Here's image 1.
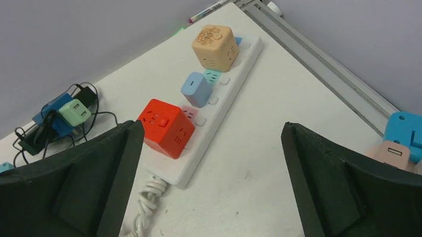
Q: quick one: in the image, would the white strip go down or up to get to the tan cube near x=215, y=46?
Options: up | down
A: up
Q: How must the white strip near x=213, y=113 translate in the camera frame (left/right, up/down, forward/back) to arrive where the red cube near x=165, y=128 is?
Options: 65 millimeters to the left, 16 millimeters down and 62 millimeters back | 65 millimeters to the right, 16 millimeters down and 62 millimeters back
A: 65 millimeters to the left, 16 millimeters down and 62 millimeters back
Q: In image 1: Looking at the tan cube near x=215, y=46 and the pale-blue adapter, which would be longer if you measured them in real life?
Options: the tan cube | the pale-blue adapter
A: the tan cube
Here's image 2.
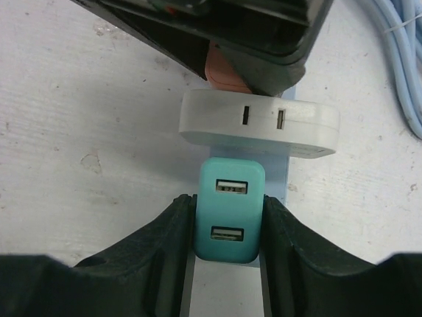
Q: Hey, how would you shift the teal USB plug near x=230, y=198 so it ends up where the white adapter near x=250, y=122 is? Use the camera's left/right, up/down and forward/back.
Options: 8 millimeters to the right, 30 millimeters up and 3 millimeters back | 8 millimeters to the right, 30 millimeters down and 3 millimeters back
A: 8 millimeters to the right, 30 millimeters up and 3 millimeters back
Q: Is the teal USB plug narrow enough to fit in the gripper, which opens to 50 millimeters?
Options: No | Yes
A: Yes
